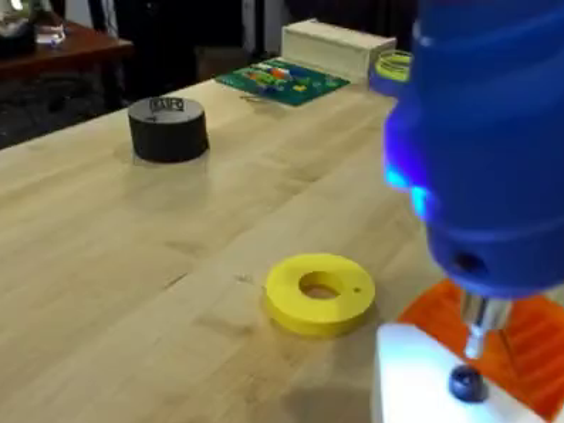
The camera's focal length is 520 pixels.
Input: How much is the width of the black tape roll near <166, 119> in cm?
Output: 8.1
